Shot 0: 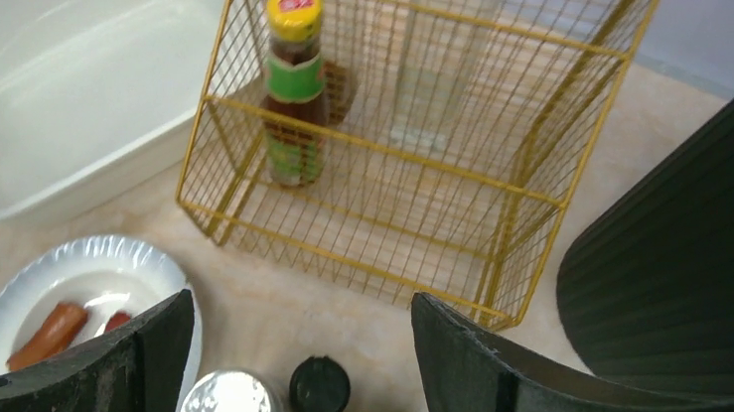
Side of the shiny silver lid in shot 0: left.
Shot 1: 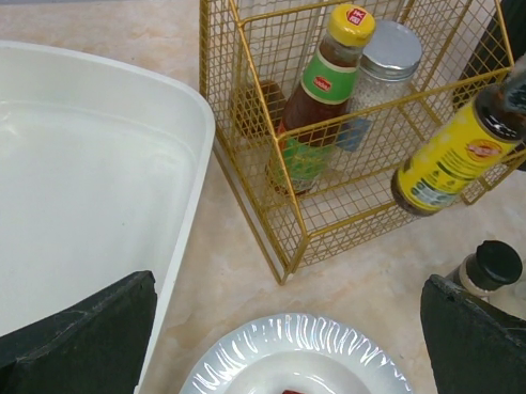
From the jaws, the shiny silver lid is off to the right as seen in the photo.
